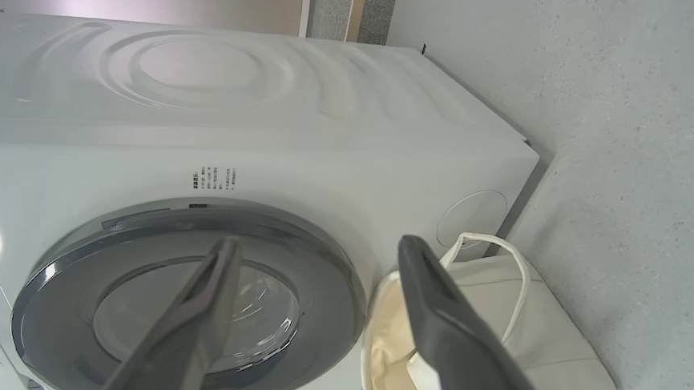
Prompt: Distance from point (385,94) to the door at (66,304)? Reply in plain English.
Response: The distance is about 21.3 inches.

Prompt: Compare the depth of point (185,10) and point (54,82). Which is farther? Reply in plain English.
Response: Point (185,10), by depth.

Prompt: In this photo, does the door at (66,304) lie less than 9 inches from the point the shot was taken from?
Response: no

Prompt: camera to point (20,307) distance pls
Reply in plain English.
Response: I'd estimate 17.3 inches.

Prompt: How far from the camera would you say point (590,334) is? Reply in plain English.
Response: The camera is 20.5 inches from point (590,334).

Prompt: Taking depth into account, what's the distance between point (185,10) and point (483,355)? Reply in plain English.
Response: Roughly 54.4 inches in a straight line.

